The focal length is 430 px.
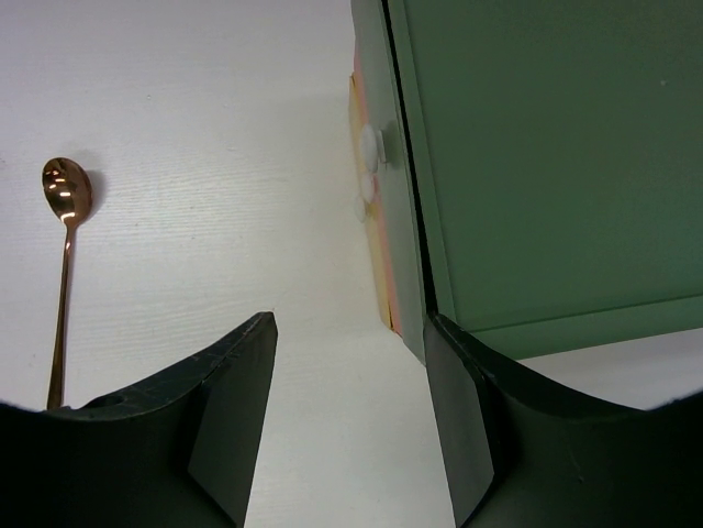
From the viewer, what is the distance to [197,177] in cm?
36.6

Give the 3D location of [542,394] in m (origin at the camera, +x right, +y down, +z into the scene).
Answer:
(0.035, 0.023, 0.076)

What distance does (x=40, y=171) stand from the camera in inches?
14.26

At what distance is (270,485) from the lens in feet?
1.156

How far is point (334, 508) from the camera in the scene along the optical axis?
1.157 feet

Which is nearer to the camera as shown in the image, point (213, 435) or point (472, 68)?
point (213, 435)

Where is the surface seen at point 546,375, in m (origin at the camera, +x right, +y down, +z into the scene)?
(0.169, 0.096, 0.366)

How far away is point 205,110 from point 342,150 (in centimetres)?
12.2

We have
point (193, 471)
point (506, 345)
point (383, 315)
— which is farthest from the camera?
point (383, 315)

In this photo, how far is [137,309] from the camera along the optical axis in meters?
0.358

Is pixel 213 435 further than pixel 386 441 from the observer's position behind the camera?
No

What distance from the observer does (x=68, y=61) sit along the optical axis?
368mm

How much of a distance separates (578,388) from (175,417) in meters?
0.382

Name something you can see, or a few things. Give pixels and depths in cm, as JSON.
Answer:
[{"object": "copper spoon", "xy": [71, 202], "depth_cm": 34.3}]

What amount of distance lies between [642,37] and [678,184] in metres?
0.057

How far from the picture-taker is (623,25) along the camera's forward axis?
161mm

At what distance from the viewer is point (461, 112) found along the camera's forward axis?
0.157 metres

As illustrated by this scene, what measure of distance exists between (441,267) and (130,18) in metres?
0.379
